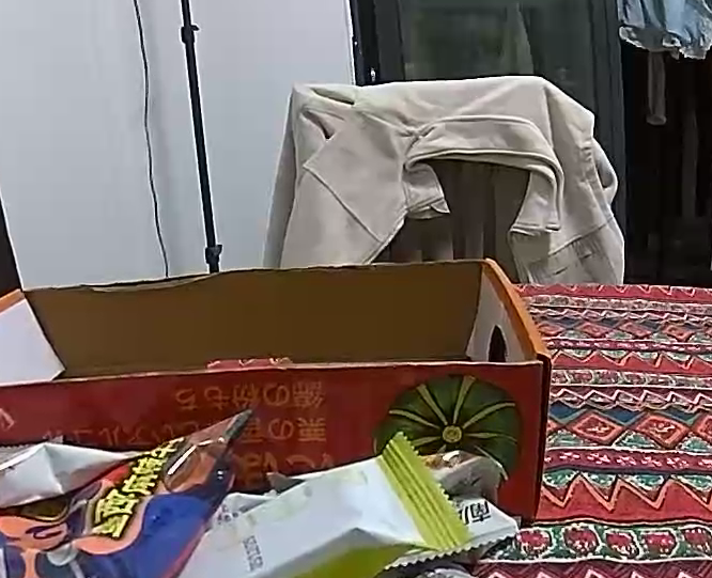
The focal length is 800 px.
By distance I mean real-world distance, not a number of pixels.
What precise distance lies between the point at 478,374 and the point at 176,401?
119 millimetres

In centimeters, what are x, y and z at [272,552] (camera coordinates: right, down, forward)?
(-2.3, 7.3, 21.1)

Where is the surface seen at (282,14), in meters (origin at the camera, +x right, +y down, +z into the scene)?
(-0.166, -0.716, 1.953)

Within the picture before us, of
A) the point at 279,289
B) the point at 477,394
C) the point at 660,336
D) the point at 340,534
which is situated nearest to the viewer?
the point at 340,534

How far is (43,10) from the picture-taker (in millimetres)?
1521

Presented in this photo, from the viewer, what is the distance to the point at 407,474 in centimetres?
23.6

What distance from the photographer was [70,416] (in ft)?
1.028

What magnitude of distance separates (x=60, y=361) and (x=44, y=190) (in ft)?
3.472

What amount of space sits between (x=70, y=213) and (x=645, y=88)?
7.888ft

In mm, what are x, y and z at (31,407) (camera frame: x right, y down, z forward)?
(-136, 46, 314)

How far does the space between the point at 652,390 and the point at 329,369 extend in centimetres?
26.2

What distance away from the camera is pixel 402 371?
11.90 inches

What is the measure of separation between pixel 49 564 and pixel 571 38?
7.037ft

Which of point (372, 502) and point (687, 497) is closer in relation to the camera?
point (372, 502)

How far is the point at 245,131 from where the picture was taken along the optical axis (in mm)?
1975

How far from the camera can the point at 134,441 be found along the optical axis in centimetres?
31.4

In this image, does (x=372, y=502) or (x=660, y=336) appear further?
(x=660, y=336)

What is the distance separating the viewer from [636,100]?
307.8 cm

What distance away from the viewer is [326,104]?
128.8 cm

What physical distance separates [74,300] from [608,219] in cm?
94.5

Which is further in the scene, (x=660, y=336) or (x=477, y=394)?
(x=660, y=336)

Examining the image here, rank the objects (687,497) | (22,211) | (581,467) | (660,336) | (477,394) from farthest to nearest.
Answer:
(22,211)
(660,336)
(581,467)
(687,497)
(477,394)

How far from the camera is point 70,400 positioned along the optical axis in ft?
1.022
